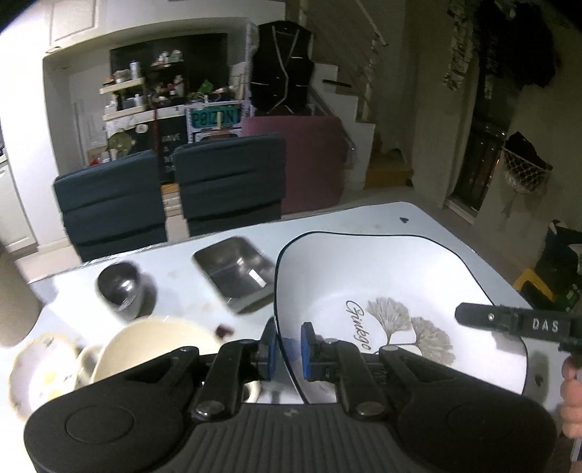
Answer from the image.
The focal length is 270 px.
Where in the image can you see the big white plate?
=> (x=382, y=290)
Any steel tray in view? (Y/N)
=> Y
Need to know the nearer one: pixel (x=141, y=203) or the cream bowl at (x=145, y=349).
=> the cream bowl at (x=145, y=349)
